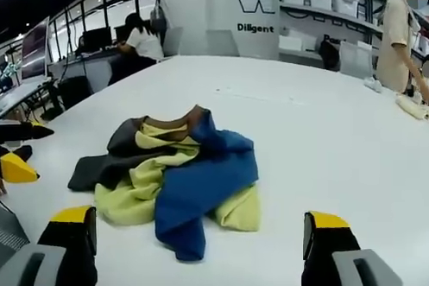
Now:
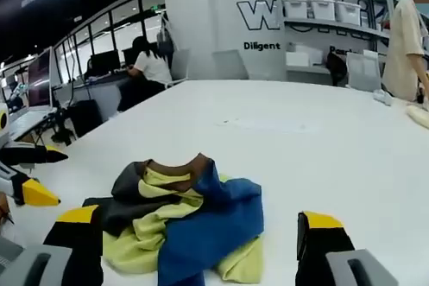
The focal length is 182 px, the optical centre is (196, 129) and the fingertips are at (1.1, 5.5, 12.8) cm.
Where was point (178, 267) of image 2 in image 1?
[175, 213]
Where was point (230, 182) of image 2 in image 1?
[226, 132]
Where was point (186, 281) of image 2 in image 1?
[184, 226]
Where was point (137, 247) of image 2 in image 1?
[134, 196]
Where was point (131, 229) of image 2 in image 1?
[127, 179]
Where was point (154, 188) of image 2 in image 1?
[150, 139]
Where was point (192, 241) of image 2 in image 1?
[190, 187]
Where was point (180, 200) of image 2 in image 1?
[176, 151]
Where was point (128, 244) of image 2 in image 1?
[124, 193]
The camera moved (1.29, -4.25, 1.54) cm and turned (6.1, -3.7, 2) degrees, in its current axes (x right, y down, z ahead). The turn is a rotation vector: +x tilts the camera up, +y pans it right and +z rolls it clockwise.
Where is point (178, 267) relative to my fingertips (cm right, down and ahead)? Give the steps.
Same point in image 1: (175, 213)
Lens distortion: too large to triangulate
Estimated depth ~ 16.0 cm
Right of the camera ~ -2.0 cm
Down from the camera ~ 15.4 cm
Offset = (right, down, depth) - fingertips = (-2.0, 15.4, 16.0) - (1.1, 5.5, 12.8) = (-3.1, 9.9, 3.2) cm
If I closed now, would that point be between the fingertips? no
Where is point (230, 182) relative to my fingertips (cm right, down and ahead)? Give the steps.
Same point in image 1: (226, 132)
Lens distortion: too large to triangulate
Estimated depth ~ 23.9 cm
Right of the camera ~ 4.8 cm
Down from the camera ~ 7.3 cm
Offset = (right, down, depth) - fingertips = (4.8, 7.3, 23.9) - (1.1, 5.5, 12.8) = (3.7, 1.8, 11.1) cm
If I closed now, would that point be between the fingertips? no
